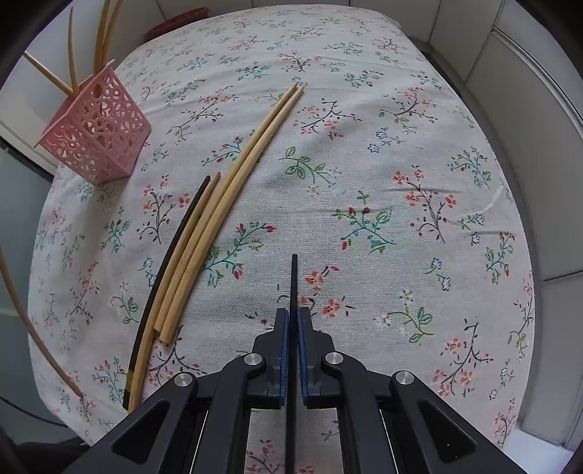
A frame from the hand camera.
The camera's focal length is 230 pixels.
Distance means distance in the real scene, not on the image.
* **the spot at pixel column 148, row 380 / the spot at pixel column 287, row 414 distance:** 10.3 centimeters
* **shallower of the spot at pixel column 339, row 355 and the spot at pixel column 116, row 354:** The spot at pixel column 339, row 355
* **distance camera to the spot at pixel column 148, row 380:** 11.5 centimeters
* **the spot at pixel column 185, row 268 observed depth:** 13.4 centimeters
